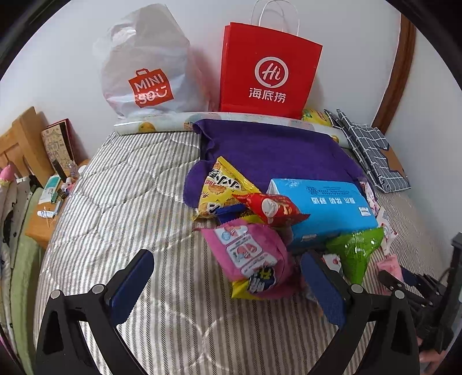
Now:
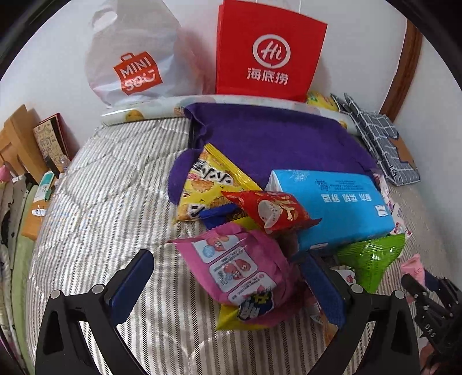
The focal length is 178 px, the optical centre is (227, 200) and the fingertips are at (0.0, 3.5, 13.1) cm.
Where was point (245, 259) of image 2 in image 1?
[252, 243]
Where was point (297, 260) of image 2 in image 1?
[293, 251]
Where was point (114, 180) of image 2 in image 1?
[131, 185]
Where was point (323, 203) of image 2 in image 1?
[312, 204]
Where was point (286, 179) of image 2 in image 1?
[283, 186]
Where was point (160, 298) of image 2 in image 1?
[178, 283]
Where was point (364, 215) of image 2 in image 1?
[348, 214]
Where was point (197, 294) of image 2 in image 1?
[210, 278]
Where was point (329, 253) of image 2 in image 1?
[320, 245]
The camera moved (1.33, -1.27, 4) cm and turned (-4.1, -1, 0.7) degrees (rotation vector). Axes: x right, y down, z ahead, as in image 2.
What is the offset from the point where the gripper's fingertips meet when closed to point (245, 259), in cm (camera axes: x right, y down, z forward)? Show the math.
Match in image 1: (252, 243)
Lens distortion: small
With the camera's turn undone = (252, 243) rotated by (4.1, 1, -0.7) degrees = (255, 229)
Parallax in y = 229 - 259 = -30 px
Pixels from centre = 229 - 200 = 29 px
Depth = (focal length * move down - pixels from centre * move ahead) / parallax = (178 * (-1.27) - 29 * 4) / (-30) = (-226.06 - 116) / (-30) = -342.06 / (-30) = 11.4 cm
Right of the camera = (x - centre x) * depth / focal length = (245 - 227) * 11.4 / 178 = 1.2 cm
Down from the camera = (y - centre y) * depth / focal length = (259 - 200) * 11.4 / 178 = 3.8 cm
Offset = (right, down, depth) - fingertips = (1.2, 3.8, 11.4) - (0.0, 3.5, 13.1) = (1.2, 0.3, -1.7) cm
Is that point where the fingertips would close? yes
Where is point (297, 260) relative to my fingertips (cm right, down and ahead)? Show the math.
Match in image 1: (293, 251)
Lens distortion: too large to triangulate
Estimated depth: about 14.0 cm
Right of the camera: about 6.0 cm
Down from the camera: about 5.2 cm
Offset = (right, down, depth) - fingertips = (6.0, 5.2, 14.0) - (0.0, 3.5, 13.1) = (6.0, 1.7, 0.9) cm
Is that point where the fingertips would close? no
